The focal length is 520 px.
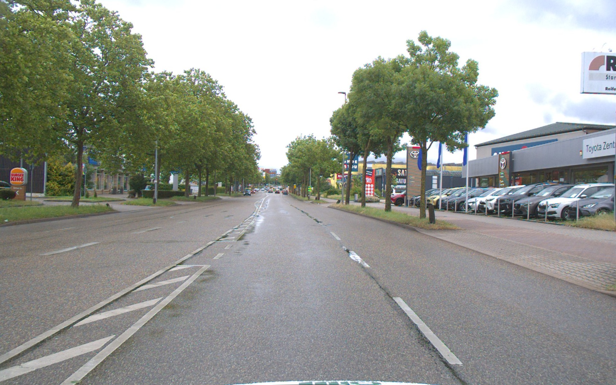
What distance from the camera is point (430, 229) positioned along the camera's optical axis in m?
19.6

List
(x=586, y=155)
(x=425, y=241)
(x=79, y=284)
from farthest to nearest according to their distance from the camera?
1. (x=586, y=155)
2. (x=425, y=241)
3. (x=79, y=284)

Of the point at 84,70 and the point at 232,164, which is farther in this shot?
the point at 232,164

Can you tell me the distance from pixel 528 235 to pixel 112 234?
13291 millimetres

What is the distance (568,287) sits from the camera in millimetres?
8170

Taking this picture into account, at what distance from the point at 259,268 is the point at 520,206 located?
67.0 ft

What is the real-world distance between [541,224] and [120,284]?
58.4 feet

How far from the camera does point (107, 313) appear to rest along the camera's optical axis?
6.26 m

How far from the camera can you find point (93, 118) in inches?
1256

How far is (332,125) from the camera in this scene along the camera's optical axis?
1802 inches

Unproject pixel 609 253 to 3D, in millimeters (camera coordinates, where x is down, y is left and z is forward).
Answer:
(1383, -6662, 11656)

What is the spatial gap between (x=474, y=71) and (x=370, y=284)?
1509 cm

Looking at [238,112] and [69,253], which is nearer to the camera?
[69,253]

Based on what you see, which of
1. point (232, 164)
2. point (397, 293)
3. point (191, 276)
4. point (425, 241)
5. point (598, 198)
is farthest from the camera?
point (232, 164)

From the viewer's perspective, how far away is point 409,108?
1911 centimetres

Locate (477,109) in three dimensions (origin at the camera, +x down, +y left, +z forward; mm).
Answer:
(-2843, -6134, 19361)

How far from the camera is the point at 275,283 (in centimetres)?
824

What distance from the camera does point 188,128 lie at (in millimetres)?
49008

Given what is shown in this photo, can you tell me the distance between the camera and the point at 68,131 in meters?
31.0

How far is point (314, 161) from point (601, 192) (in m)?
50.0

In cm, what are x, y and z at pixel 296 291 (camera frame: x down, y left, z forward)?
(146, 24, 775)

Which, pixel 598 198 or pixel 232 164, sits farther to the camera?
pixel 232 164

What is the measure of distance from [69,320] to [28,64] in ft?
49.7
